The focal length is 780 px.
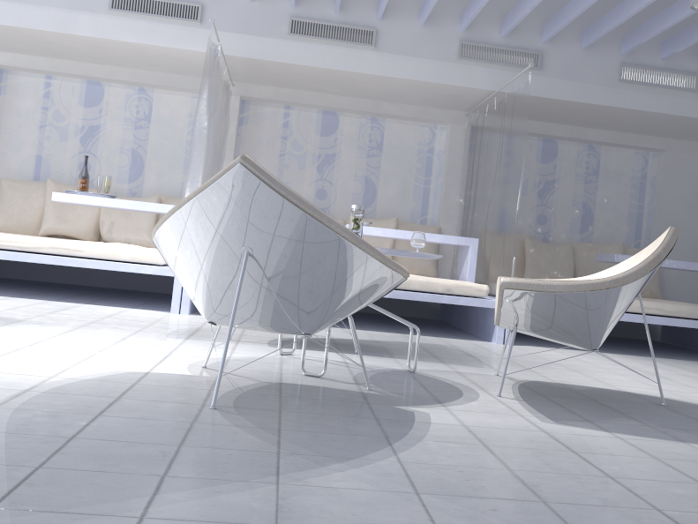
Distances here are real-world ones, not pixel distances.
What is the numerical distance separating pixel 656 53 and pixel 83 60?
503cm

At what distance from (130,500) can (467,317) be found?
198 inches

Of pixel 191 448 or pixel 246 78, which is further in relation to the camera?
pixel 246 78

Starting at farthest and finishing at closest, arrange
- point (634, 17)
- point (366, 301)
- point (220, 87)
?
point (634, 17) → point (220, 87) → point (366, 301)

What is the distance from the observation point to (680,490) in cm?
189

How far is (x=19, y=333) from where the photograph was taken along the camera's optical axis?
352 centimetres

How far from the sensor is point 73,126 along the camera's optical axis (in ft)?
24.0

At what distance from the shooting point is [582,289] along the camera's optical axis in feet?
9.55

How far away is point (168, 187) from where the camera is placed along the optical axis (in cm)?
740

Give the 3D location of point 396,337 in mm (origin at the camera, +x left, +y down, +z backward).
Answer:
(-314, 494, -5147)

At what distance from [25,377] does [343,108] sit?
5.24 m

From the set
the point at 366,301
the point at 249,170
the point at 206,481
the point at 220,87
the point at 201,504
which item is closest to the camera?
the point at 201,504

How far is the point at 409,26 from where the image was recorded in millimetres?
6360

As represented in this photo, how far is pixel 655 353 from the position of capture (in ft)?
19.7

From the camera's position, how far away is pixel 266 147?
24.5ft

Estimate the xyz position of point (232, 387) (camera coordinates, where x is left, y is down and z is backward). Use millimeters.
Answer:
(394, 426, -2694)

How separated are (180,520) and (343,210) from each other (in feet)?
20.5

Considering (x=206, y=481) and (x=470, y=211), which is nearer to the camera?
(x=206, y=481)

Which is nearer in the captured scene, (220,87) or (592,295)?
(592,295)

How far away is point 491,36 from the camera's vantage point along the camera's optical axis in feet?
21.0

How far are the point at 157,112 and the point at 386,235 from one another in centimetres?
271

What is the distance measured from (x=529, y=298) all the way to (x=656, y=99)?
4.33 metres

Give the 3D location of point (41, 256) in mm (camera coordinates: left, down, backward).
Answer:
(1990, -40, -5160)
